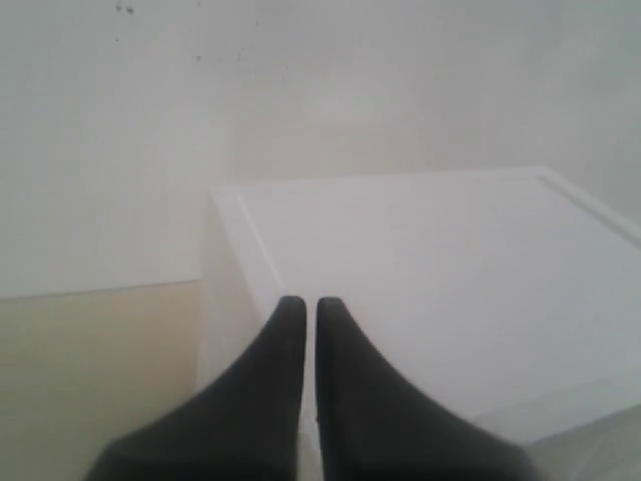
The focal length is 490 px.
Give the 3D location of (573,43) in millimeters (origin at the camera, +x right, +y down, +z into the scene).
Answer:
(283, -194, 553)

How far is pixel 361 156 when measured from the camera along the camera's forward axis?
1.852ft

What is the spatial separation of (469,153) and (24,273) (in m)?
0.521

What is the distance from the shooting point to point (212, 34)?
45.3cm

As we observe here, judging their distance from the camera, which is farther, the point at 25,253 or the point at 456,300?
the point at 25,253

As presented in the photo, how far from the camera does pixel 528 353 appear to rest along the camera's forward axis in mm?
286

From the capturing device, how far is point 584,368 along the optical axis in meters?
0.281

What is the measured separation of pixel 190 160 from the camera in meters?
0.514

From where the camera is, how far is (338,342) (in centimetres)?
9.2

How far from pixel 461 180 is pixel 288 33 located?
21.9cm

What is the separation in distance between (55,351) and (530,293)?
1.532ft

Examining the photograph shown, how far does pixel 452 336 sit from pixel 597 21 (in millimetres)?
445

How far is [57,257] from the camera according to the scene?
533 millimetres

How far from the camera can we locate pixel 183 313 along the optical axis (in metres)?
0.594

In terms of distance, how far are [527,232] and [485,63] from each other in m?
0.223

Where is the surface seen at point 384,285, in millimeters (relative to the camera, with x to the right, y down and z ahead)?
(43, 44, 323)

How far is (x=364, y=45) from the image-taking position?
1.630 ft

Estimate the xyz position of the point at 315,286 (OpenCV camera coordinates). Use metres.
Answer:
(-0.002, 0.043, 0.313)

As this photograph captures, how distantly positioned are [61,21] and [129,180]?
0.517 ft

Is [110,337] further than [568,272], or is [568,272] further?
[110,337]

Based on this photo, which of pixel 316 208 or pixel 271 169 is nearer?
pixel 316 208
